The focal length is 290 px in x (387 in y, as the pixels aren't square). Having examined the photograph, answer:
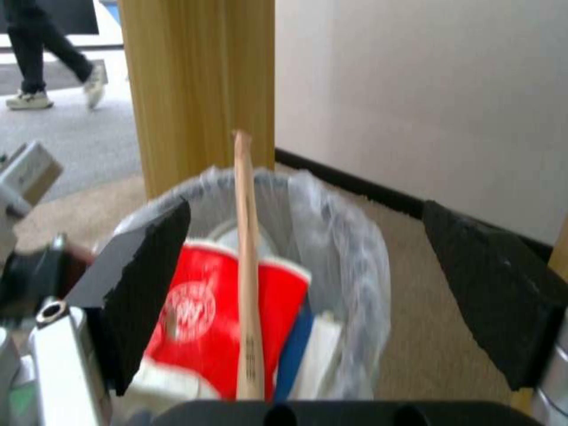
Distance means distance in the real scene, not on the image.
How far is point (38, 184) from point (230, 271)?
0.15 m

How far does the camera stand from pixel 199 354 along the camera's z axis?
228mm

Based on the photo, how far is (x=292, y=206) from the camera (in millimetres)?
291

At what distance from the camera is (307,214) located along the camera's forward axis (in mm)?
282

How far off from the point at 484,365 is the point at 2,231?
0.70 meters

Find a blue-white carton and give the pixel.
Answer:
(296, 342)

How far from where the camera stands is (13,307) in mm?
200

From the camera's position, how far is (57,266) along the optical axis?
19.9 cm

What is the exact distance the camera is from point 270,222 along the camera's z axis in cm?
30.4

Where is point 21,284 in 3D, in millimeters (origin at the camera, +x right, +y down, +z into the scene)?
(-184, 38, 199)

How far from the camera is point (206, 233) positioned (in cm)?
31.6

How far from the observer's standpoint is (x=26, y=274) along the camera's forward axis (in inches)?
7.87

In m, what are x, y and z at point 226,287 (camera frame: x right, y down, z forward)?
(-0.050, 0.048, 0.246)

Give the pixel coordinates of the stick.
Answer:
(248, 265)
